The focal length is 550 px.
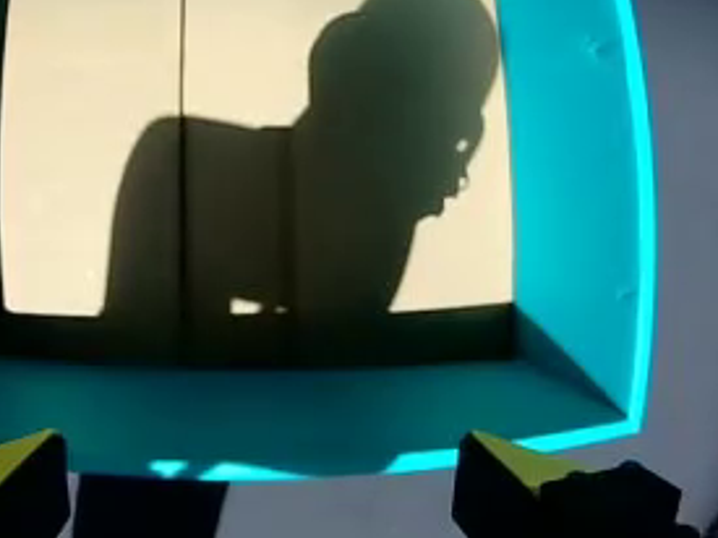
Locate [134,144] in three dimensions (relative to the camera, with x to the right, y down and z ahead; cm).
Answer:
(-13.5, -7.5, 30.8)

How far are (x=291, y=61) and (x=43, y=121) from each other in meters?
0.163

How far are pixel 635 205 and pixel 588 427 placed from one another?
9.9 centimetres

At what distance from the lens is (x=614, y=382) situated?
9.55 inches

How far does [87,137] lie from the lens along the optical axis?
302 mm

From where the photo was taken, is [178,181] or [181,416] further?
[178,181]

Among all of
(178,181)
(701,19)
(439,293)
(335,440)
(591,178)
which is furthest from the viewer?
(701,19)

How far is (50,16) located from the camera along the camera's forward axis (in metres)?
0.290

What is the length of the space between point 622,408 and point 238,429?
0.178 meters

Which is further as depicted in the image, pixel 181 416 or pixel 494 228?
pixel 494 228

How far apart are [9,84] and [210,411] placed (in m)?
0.244

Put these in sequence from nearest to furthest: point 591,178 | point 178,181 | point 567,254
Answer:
point 591,178
point 567,254
point 178,181

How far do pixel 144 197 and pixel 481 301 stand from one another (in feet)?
0.729

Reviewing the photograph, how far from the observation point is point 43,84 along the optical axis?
0.294m

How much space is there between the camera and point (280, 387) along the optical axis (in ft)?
0.983

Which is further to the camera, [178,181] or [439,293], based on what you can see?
[439,293]

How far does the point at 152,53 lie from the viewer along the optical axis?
0.305 m

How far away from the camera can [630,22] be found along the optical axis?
0.217 metres

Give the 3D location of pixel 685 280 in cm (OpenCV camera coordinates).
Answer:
(26.7, 1.4, 39.3)

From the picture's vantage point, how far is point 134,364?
0.318 m

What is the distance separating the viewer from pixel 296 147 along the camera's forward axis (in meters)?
0.327

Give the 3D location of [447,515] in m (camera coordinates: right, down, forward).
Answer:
(0.069, 0.177, 0.369)

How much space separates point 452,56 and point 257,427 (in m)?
0.257
